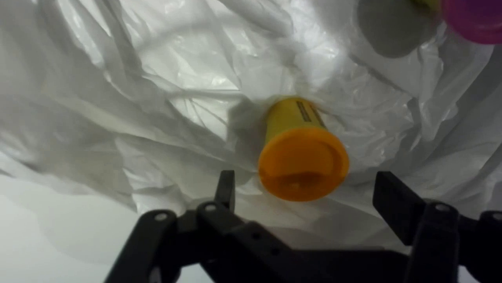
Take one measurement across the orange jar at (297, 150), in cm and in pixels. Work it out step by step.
True size: about 4.7 cm
Endpoints: (260, 179), (327, 129)
Apparent size = sqrt((327 - 260)^2 + (179 - 129)^2) = 84 px
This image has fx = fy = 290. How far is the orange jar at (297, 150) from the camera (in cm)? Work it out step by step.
Depth = focal length * true size / apparent size = 290 * 4.7 / 84 = 16.2 cm
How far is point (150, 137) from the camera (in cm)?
18.7
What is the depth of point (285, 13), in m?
0.158
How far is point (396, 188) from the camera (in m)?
0.138
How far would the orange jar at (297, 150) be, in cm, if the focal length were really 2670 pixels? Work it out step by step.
Depth = focal length * true size / apparent size = 2670 * 4.7 / 84 = 149.4 cm
